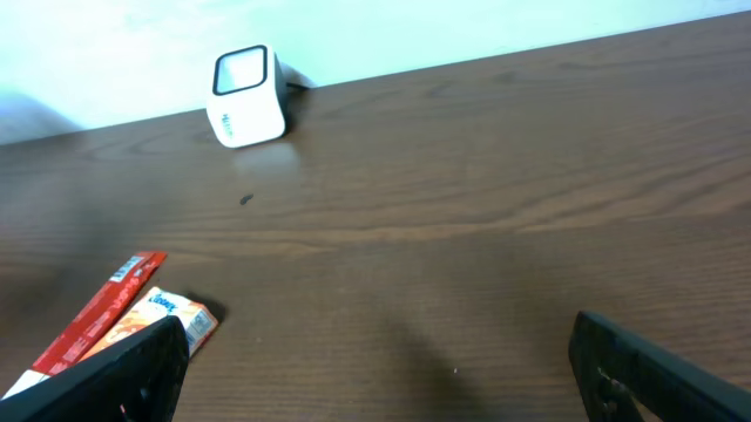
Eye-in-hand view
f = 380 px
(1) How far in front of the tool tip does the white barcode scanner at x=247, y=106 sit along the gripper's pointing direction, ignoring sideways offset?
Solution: 15 inches
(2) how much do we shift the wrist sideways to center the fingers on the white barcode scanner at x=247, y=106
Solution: 6 inches left
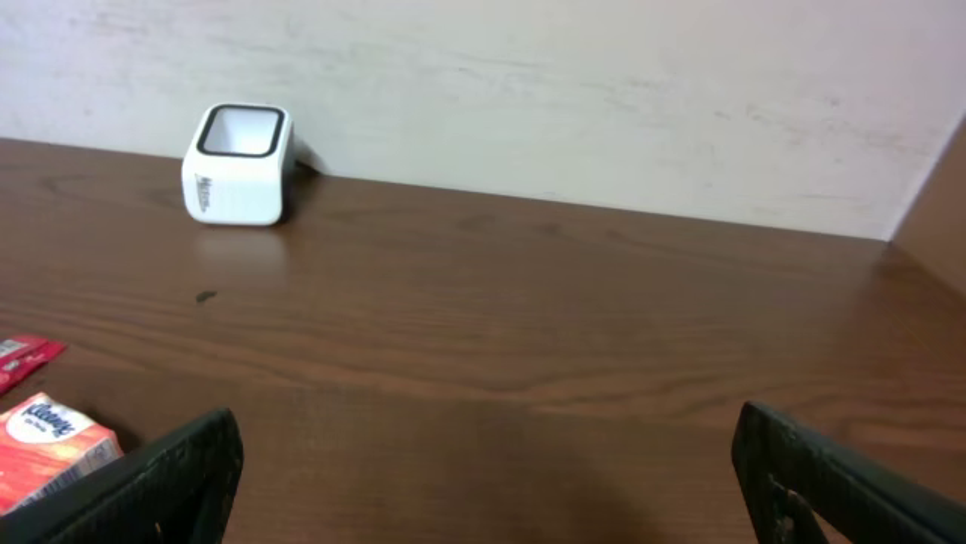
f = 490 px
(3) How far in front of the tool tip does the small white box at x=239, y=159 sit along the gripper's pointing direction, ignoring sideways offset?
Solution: 15 inches
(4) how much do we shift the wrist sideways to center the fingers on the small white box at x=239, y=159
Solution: 9 inches left
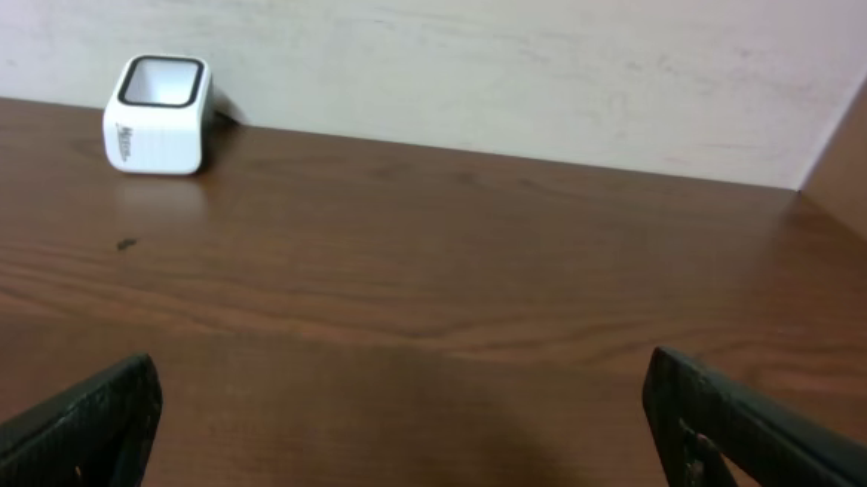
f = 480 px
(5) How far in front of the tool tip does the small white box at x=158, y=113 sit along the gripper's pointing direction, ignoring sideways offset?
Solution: 15 inches
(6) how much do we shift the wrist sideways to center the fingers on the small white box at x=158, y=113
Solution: 9 inches left
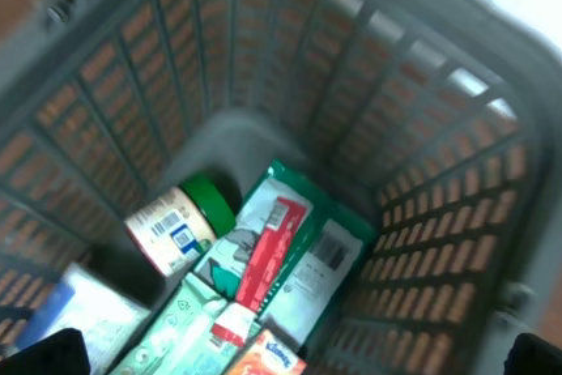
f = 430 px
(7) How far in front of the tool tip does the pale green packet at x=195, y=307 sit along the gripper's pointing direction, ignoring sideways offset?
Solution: 10 inches
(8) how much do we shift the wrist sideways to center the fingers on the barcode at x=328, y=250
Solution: 1 inch right
